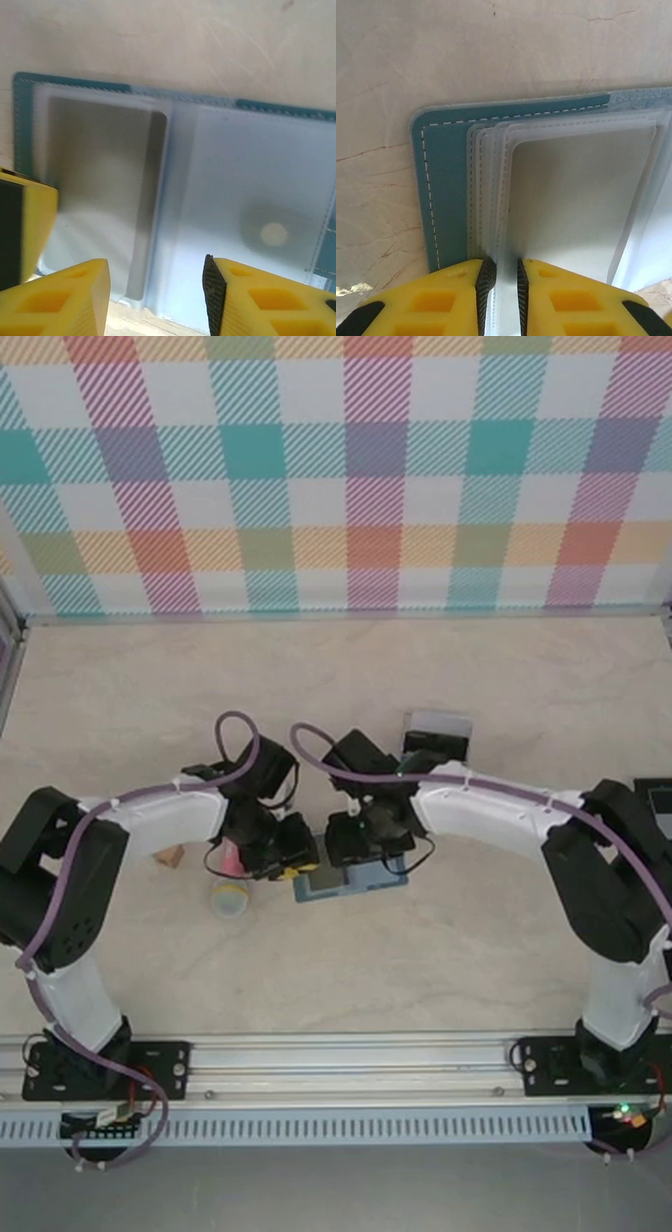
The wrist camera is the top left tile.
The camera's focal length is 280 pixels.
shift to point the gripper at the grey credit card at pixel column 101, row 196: left: 1.0 inches; up: 0.1 inches
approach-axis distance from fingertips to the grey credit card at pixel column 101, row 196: 1.7 inches
